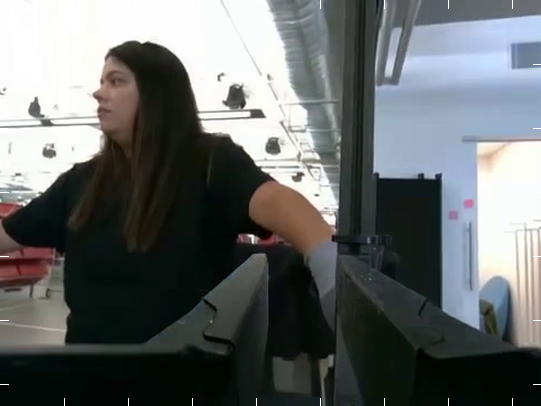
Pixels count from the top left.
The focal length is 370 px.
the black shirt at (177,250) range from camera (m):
0.7
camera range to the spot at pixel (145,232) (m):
0.7
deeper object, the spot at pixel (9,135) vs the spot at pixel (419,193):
spot at pixel (9,135)
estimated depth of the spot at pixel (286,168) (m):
4.4
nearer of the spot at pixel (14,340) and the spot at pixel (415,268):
spot at pixel (415,268)
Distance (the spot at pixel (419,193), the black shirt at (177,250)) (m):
2.9
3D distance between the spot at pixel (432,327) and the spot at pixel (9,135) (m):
5.4
